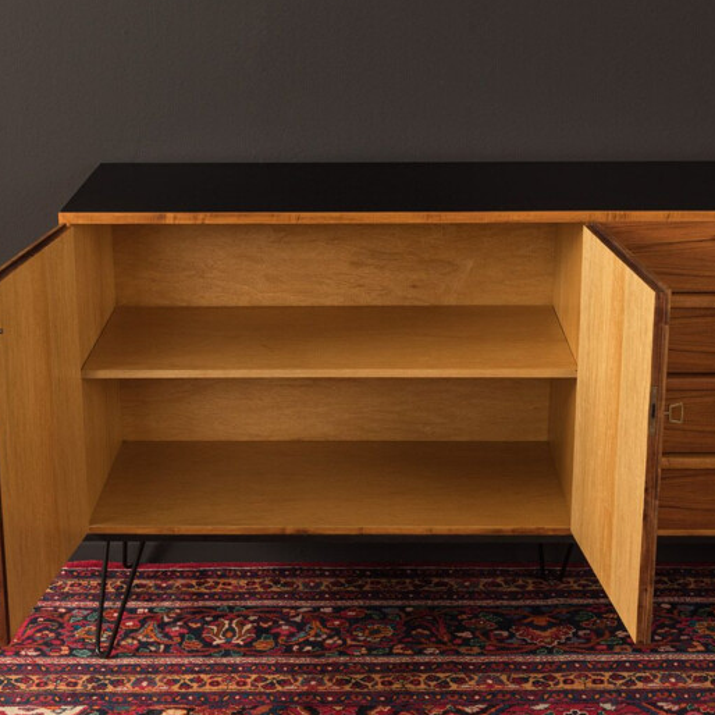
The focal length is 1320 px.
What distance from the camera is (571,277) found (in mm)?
3196

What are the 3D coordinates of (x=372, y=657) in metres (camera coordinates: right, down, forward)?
(0.04, 0.74, 3.24)

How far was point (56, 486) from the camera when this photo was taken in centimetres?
281

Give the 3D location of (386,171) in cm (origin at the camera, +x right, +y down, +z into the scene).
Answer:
(7, -48, 342)

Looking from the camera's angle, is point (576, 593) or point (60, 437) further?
point (576, 593)

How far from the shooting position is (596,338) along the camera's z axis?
2858mm

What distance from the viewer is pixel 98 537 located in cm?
377

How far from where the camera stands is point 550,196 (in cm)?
311

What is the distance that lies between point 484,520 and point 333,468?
490mm

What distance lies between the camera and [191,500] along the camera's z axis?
3.28m

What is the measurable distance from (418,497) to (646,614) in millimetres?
890

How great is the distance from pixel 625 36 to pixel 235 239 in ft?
3.73

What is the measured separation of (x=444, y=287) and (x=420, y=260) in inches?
3.8

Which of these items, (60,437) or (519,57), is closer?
(60,437)

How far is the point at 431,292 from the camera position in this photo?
3.53 metres

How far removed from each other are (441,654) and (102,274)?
1273 millimetres

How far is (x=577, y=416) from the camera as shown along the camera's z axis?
3033mm

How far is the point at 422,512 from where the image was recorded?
3229 millimetres

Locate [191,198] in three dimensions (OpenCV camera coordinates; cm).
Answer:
(-39, -37, 309)

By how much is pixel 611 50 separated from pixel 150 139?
1221mm

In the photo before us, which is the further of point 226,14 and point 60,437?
point 226,14
